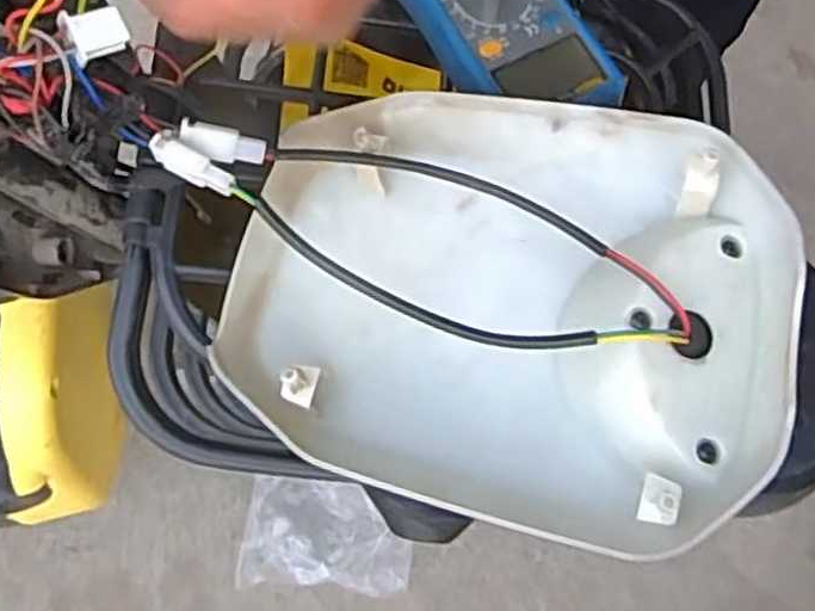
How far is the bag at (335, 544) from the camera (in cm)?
91.3
